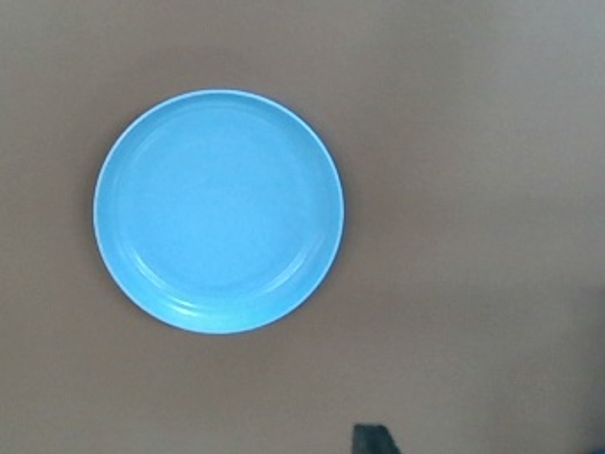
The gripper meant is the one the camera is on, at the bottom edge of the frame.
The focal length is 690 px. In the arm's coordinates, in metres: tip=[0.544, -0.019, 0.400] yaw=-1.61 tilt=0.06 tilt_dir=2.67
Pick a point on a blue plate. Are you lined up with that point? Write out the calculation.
Blue plate: at (219, 189)
Where the gripper would land: (195, 184)
Offset right in the image ≈ 0.020 m
Offset up in the image ≈ -0.005 m
Image right, in the arm's axes = (cos(yaw), sin(yaw)) = (cos(-1.61), sin(-1.61)) = (-0.039, -0.999)
Image up, in the arm's axes = (-sin(yaw), cos(yaw)) = (0.999, -0.039)
Move = offset right · image right + offset up · image up = 0.020 · (-0.039, -0.999) + (-0.005) · (0.999, -0.039) = (-0.006, -0.020) m
Goal = tip + move = (0.544, -0.019) + (-0.006, -0.020) = (0.538, -0.039) m
Length of the move = √((-0.006)² + (-0.020)²) = 0.021 m
Lined up (within 0.02 m)? 0.021 ≥ 0.02, so no
